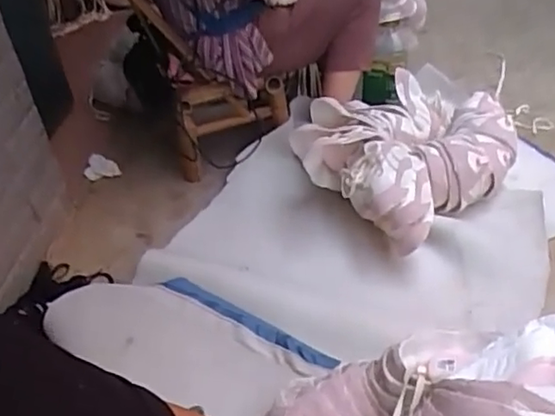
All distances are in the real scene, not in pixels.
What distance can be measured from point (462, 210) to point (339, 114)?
1.098ft

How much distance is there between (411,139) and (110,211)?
2.420 feet

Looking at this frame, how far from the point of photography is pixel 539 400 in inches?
23.04

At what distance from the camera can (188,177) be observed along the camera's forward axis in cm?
158.1

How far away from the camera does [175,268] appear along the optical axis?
1.246m

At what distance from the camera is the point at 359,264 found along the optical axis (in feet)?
4.060

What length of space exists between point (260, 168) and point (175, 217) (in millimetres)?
239

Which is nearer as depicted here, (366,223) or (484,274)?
(484,274)

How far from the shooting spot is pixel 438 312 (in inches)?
43.27

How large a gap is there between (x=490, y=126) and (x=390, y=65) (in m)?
0.330

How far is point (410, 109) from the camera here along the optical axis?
4.686 ft

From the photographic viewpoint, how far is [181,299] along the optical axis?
3.678 ft

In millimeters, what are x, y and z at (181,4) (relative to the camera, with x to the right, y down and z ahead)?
(-212, -447, 1358)

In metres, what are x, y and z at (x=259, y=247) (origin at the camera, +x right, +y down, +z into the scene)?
(-0.039, 0.085, 1.337)

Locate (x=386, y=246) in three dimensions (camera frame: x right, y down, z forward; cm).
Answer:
(22.1, 7.7, 124.1)

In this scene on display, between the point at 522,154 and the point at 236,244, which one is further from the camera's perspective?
the point at 522,154

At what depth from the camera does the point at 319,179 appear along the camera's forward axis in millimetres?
1315

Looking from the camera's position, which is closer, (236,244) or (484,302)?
(484,302)

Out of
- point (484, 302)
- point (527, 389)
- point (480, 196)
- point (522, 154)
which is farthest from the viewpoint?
point (522, 154)

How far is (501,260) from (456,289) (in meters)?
0.124

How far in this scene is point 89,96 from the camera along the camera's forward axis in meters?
1.928

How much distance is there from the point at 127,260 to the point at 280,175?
416 mm

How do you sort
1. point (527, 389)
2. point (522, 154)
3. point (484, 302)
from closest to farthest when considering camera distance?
point (527, 389) → point (484, 302) → point (522, 154)
